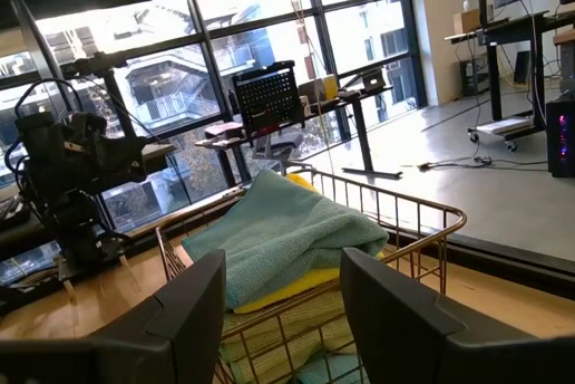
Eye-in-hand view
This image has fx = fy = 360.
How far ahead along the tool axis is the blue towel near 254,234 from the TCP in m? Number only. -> 0.237
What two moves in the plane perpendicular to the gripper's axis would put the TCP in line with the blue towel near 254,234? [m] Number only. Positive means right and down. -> [-0.007, 0.104]
